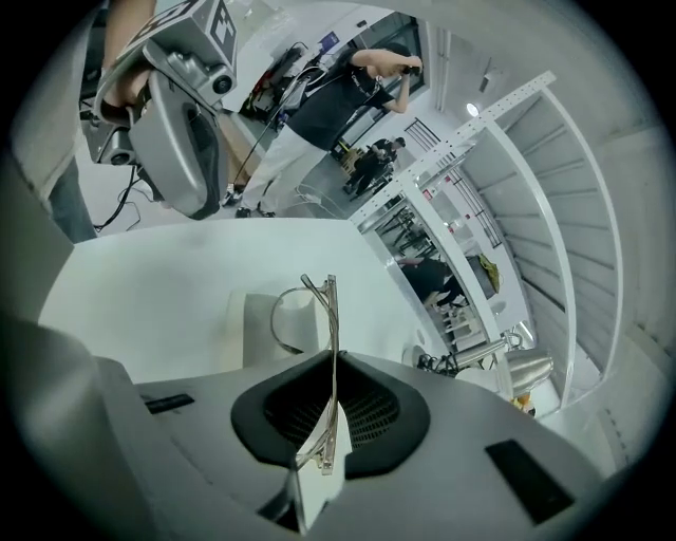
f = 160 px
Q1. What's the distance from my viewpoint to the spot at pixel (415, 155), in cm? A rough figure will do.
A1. 437 centimeters.

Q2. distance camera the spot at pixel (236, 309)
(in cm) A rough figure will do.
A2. 15 centimeters.

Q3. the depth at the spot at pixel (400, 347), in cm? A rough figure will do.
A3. 37 centimeters.

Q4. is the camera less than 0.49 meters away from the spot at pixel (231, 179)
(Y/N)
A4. N.

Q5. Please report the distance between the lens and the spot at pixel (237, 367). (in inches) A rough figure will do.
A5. 4 inches.

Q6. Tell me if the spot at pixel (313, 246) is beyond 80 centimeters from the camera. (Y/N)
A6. N.

